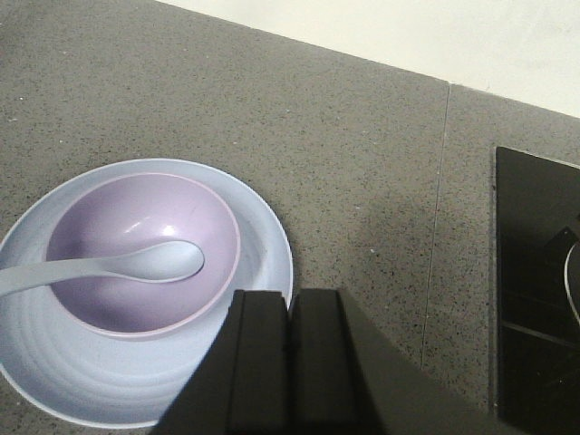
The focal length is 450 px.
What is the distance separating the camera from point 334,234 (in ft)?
1.38

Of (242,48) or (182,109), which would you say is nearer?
(182,109)

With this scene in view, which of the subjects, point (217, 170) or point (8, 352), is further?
point (217, 170)

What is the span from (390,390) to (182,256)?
12.43 inches

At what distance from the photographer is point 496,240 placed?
0.44 meters

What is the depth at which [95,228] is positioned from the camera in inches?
13.91

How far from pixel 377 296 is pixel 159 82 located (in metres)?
0.34

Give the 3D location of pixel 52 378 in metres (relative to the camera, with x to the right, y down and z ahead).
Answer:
(-0.160, 0.118, 0.303)

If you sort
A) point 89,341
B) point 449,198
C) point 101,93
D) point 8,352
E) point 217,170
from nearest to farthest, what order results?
point 8,352 < point 89,341 < point 217,170 < point 449,198 < point 101,93

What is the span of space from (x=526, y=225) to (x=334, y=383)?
17.09 inches

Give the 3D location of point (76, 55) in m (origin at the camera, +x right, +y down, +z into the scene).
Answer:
(-0.254, -0.174, 0.535)

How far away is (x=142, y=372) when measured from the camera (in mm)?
319

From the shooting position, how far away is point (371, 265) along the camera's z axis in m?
0.41

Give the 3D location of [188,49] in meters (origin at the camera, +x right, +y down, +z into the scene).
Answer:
(-0.129, -0.194, 0.569)

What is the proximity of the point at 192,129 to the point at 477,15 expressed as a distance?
1.149ft

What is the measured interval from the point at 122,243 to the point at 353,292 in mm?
197

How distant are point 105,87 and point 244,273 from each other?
0.29m

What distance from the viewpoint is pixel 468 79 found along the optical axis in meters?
0.58

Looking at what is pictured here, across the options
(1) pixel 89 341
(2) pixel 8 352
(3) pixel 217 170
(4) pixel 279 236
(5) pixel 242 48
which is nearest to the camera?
(2) pixel 8 352

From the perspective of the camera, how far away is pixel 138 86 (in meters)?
0.51

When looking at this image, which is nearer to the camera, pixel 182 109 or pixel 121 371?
pixel 121 371

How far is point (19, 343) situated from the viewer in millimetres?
312

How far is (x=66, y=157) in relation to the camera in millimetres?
439
